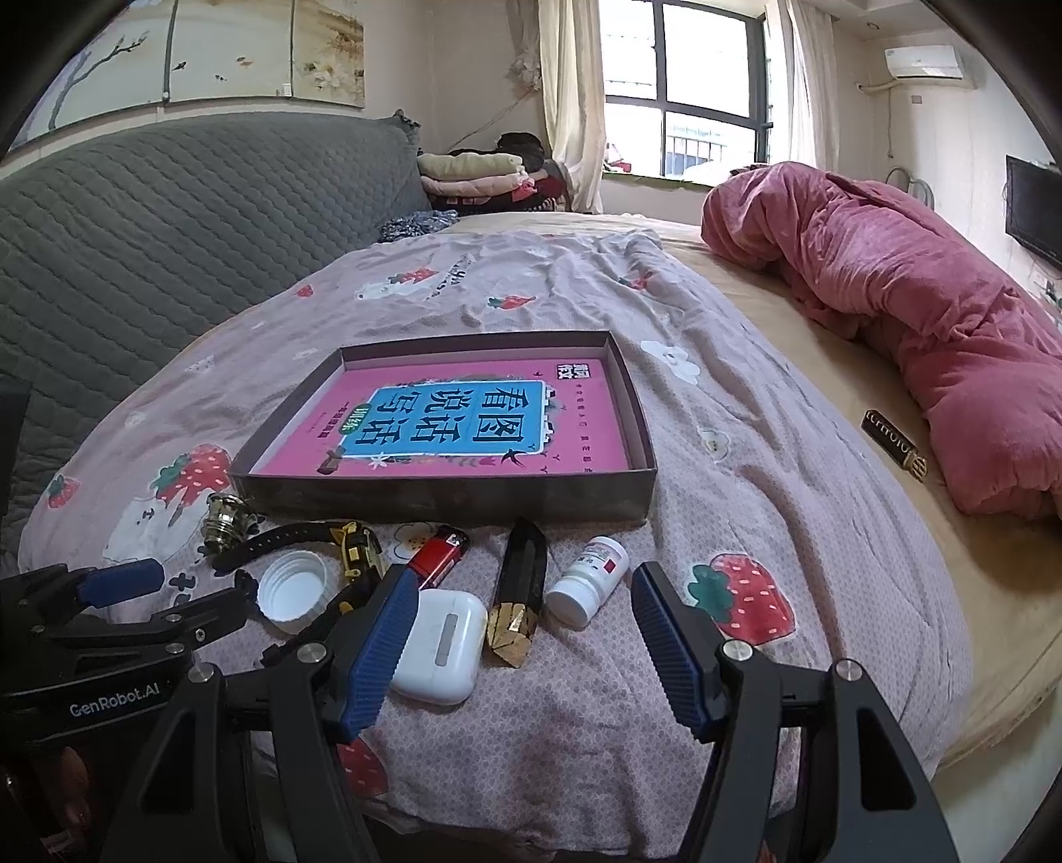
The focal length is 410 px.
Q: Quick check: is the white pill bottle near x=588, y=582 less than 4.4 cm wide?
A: Yes.
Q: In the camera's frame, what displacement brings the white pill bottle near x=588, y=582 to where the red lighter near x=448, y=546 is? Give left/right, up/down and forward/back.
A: Left by 7.7 cm, up by 0.9 cm and forward by 4.2 cm.
